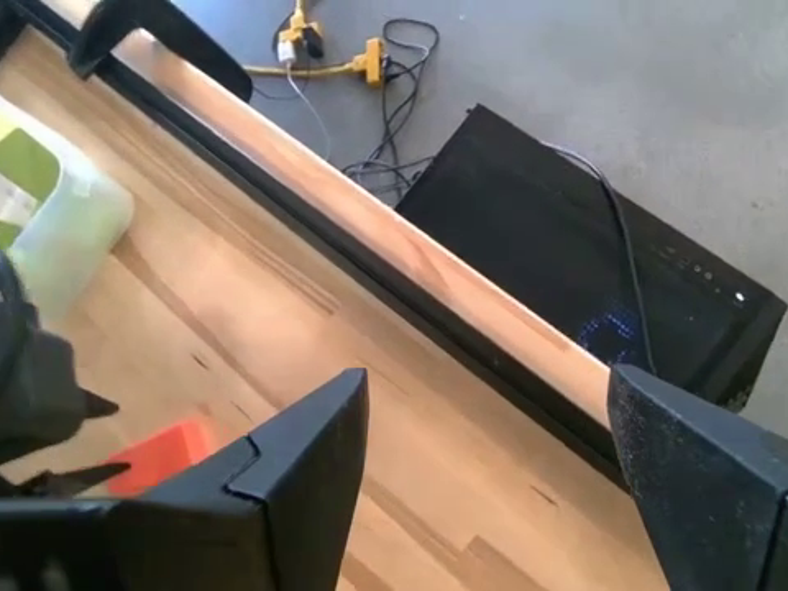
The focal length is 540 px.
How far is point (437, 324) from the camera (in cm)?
30.8
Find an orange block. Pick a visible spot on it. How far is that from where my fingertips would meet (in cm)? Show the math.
Where the fingertips would meet: at (494, 387), depth ≈ 10.9 cm
Orange block: at (176, 448), depth ≈ 33.5 cm
Ahead = object depth - fingertip depth = 33.5 - 10.9 = 22.6 cm
Right of the fingertips ≈ -17.9 cm
Down from the fingertips ≈ 7.8 cm
Distance = √(ahead² + right² + down²) = √(22.6² + (-17.9)² + 7.8²) = 29.9 cm
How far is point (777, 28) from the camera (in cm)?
115.9
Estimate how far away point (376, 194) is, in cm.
130.2
